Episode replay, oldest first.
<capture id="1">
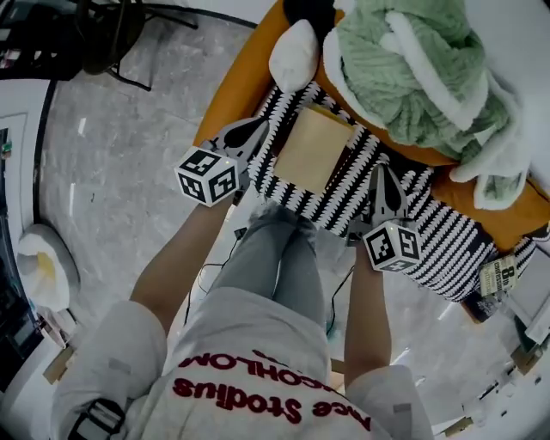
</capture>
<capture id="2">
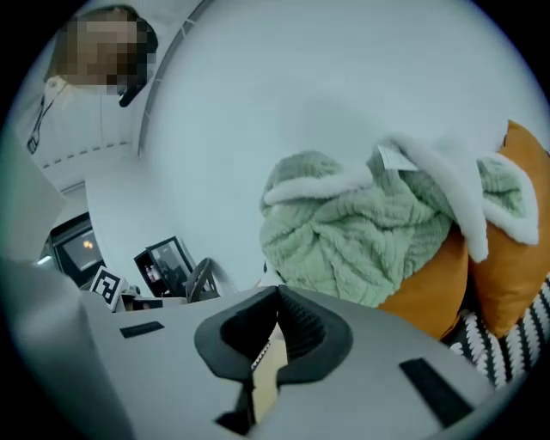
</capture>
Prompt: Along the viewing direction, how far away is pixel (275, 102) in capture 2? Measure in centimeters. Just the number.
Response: 39.7

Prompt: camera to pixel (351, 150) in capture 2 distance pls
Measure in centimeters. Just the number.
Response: 35.1

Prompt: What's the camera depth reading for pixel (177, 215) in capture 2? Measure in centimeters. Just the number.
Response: 117.6

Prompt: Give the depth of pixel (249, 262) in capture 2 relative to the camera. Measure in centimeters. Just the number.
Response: 87.4

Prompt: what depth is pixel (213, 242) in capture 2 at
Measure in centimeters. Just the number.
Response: 98.8

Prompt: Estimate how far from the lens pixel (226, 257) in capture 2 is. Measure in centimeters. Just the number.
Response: 97.6

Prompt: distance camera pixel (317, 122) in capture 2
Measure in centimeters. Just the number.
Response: 36.5

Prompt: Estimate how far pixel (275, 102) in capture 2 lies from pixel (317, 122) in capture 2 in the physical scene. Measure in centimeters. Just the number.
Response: 19.6

